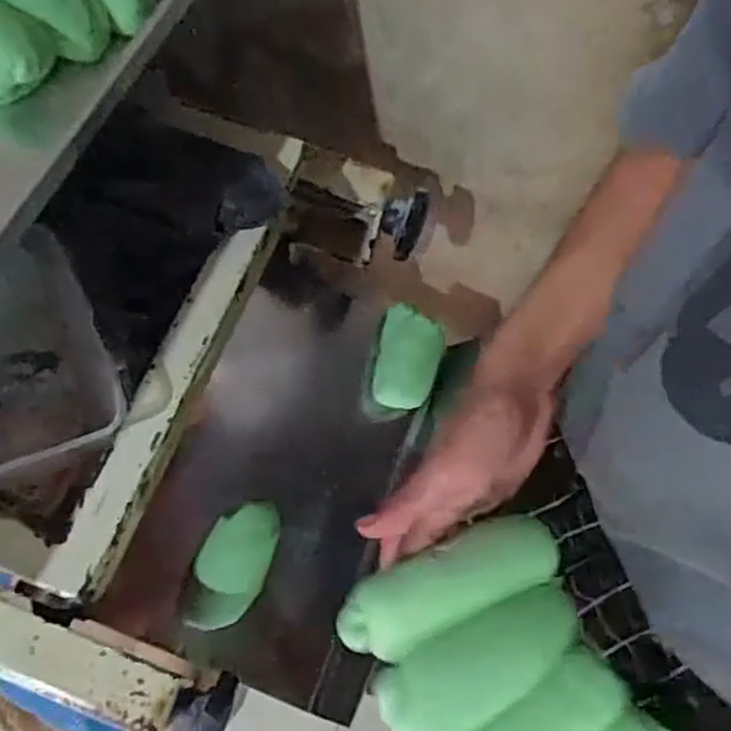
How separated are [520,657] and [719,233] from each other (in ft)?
0.736

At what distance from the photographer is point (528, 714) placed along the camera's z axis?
1.227ft

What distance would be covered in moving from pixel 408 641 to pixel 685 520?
156 mm

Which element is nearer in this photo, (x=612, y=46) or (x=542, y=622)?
(x=542, y=622)

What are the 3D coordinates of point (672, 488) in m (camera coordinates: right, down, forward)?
(0.157, 0.064, 0.389)

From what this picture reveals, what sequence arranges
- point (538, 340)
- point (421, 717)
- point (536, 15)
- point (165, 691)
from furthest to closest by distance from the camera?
point (536, 15) → point (165, 691) → point (538, 340) → point (421, 717)

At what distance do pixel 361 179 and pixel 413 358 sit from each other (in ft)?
0.569

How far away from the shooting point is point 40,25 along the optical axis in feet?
1.343

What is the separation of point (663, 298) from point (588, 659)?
188 millimetres

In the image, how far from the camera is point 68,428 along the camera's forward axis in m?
0.527

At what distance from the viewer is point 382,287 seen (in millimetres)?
967

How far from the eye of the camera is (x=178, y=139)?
0.574m

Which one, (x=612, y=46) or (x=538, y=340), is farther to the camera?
(x=612, y=46)

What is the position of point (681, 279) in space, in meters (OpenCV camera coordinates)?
(0.144, -0.039, 0.350)

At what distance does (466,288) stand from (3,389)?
1.959 feet

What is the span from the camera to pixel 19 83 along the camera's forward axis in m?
0.393

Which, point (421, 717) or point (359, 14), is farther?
point (359, 14)

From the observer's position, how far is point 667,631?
422mm

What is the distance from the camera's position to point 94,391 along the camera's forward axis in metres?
0.535

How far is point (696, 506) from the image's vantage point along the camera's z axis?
1.255 feet

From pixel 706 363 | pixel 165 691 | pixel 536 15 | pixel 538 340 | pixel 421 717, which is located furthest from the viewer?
pixel 536 15

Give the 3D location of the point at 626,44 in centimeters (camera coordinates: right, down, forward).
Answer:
(20.7, -25.6, 61.9)

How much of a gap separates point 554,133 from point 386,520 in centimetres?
47.8
